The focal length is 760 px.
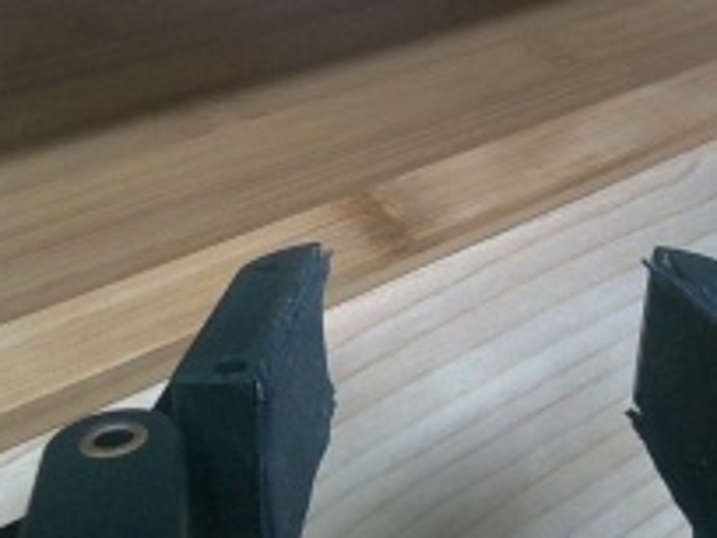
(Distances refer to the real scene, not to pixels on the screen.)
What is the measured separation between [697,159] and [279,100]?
114 millimetres

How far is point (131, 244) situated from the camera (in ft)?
0.555

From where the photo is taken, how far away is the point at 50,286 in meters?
0.160

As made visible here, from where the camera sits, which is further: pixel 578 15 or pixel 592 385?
pixel 578 15

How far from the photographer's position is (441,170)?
0.590 ft

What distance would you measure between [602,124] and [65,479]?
0.541 ft

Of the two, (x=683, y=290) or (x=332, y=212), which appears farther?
(x=332, y=212)

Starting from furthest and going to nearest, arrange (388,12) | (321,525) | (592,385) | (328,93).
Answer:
(388,12), (328,93), (592,385), (321,525)

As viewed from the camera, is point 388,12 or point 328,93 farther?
point 388,12

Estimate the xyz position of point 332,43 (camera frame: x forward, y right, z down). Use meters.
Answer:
(0.230, -0.007, -0.067)

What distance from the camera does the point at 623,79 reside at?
0.724 ft

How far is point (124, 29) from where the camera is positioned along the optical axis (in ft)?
0.758

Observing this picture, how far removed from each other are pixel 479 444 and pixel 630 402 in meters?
0.032

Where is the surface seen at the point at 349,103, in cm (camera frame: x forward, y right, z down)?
(20.8, -0.2, -4.5)

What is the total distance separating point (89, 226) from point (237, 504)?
112 mm

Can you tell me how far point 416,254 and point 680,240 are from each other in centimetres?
6.6

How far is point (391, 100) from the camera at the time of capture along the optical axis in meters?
0.210

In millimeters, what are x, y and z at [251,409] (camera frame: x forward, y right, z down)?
(74, -10, 14)

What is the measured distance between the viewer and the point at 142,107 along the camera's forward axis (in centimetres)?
20.4

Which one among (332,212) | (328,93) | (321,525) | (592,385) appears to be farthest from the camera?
(328,93)

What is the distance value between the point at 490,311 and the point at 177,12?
144mm

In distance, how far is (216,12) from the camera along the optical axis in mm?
241

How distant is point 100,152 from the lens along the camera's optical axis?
191 mm
